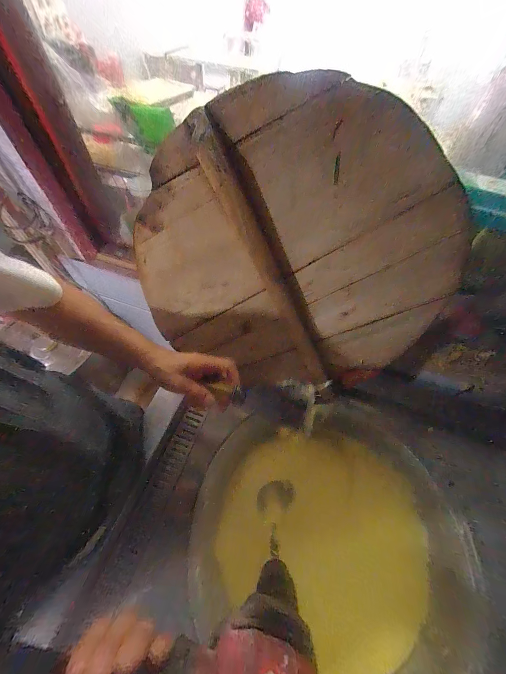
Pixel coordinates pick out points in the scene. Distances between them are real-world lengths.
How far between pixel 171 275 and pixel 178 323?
9.9cm

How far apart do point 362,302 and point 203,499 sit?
0.505 metres

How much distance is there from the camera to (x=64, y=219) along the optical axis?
0.576 metres

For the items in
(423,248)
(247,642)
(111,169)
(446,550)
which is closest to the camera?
(247,642)

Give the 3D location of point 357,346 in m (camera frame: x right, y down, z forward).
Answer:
(0.206, 0.018, 0.489)

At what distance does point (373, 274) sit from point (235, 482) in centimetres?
50.5

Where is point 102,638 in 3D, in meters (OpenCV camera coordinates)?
(-0.114, 0.229, 0.189)

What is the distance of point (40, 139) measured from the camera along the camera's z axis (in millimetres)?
470

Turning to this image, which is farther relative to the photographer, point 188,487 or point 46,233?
point 46,233

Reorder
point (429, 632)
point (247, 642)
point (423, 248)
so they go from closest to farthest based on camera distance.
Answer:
point (247, 642), point (423, 248), point (429, 632)

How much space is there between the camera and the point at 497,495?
1.717 ft

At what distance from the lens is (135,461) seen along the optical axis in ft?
1.515

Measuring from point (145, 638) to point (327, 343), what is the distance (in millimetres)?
441

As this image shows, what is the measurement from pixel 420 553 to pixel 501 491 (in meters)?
0.217

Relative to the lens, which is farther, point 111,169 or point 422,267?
point 111,169

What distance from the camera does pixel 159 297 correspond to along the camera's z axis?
0.483 meters

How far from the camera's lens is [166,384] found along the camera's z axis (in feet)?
1.130

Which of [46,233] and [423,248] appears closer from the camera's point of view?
[423,248]

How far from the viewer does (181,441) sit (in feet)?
1.838

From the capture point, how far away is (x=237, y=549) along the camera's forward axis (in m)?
0.474

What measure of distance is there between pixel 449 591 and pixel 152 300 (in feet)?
2.594

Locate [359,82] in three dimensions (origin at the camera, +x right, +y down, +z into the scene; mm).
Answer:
(113, -271, 263)

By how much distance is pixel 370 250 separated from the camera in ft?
1.247
